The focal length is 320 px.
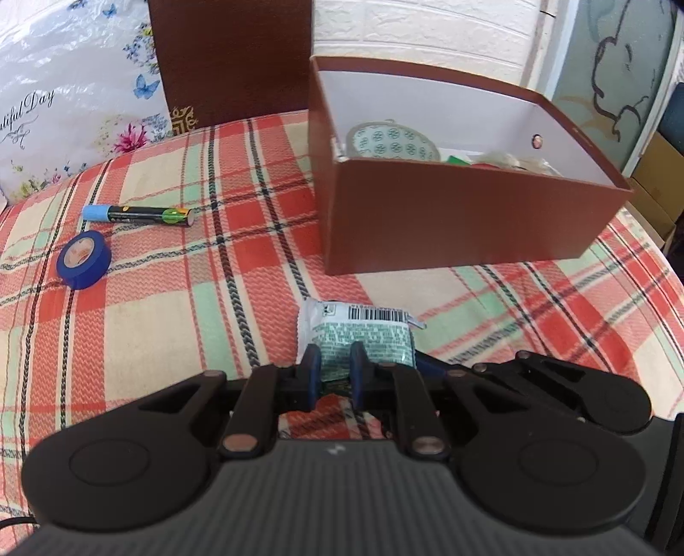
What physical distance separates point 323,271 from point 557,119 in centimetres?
33.7

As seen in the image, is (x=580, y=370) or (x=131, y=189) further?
(x=131, y=189)

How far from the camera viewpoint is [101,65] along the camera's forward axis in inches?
10.29

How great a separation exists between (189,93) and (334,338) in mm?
395

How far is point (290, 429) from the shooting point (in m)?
0.174

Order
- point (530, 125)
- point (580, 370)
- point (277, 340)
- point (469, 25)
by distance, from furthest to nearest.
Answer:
1. point (469, 25)
2. point (530, 125)
3. point (277, 340)
4. point (580, 370)

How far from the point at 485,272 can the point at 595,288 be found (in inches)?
5.61

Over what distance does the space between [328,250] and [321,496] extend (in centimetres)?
18.5

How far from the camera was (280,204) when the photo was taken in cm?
29.4

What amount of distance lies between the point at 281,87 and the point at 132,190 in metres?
0.252

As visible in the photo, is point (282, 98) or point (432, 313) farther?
point (282, 98)

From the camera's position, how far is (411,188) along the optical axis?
0.176 meters

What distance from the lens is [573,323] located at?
8.71 inches

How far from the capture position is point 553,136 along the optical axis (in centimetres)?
29.4

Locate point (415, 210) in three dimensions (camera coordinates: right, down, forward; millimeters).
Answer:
(51, -41, 192)

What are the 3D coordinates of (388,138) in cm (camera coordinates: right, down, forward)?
(5.8, -14.5, 31.2)

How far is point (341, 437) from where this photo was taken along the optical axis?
172 millimetres

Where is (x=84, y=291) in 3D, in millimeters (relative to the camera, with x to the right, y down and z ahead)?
(-223, 14, 221)

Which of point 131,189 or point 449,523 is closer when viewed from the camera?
point 449,523

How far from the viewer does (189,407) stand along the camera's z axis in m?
0.071

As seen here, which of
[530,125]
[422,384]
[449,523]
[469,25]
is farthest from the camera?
[469,25]

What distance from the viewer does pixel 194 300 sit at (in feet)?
0.740

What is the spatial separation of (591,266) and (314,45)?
47.4 centimetres
